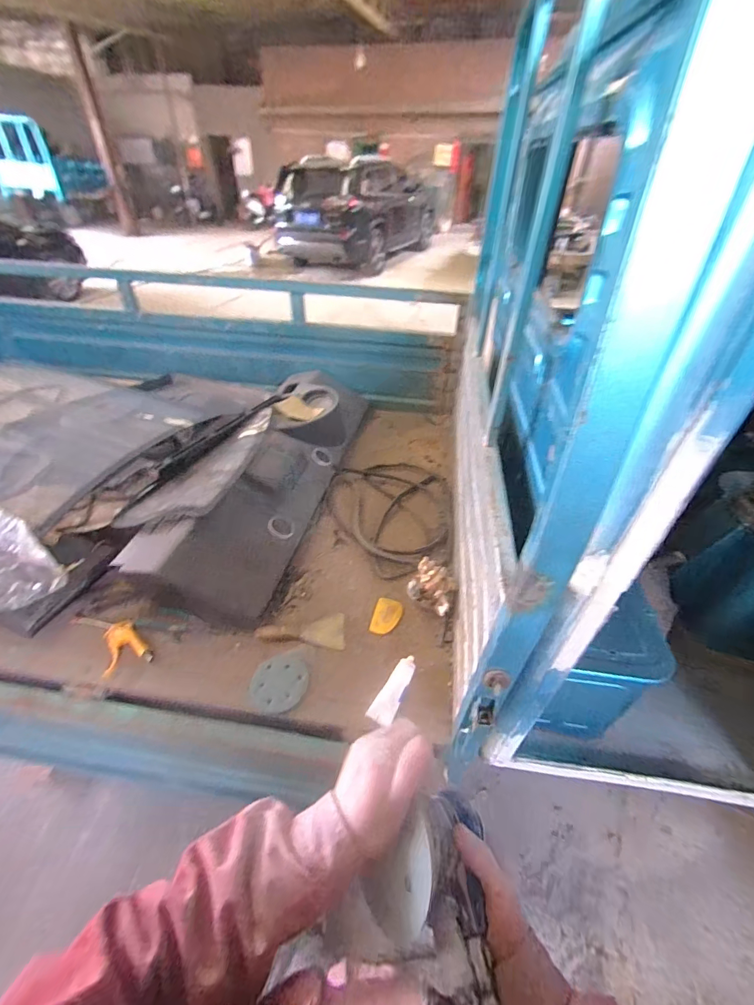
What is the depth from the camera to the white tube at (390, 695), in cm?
84.2
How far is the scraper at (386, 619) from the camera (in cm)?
98.1
